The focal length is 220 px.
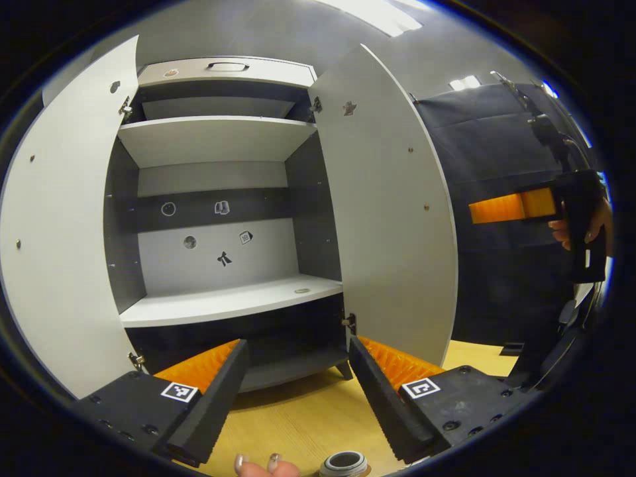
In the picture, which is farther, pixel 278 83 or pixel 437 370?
pixel 278 83

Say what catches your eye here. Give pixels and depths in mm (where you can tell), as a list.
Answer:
- grey cabinet [216,199]: 592 mm
- white bottle [343,462]

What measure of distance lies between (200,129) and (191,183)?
0.746 ft

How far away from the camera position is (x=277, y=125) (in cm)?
45.4

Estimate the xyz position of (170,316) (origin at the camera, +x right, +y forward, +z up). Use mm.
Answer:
(-272, 301, -167)

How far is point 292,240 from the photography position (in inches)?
28.36

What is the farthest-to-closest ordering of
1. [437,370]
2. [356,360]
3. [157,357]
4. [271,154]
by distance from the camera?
[271,154]
[157,357]
[356,360]
[437,370]

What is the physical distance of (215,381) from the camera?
0.078 meters

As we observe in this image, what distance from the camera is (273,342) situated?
0.552 m

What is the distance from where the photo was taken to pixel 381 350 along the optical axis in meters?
0.116

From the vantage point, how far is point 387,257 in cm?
34.7

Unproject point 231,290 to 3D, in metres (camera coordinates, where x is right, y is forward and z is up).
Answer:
(-0.229, 0.518, -0.159)

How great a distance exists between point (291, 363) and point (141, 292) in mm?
454

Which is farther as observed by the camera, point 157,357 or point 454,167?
point 454,167

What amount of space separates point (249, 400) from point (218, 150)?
819 millimetres

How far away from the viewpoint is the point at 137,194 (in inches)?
17.84

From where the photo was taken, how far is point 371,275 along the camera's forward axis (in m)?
0.384

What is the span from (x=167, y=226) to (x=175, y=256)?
0.102 m
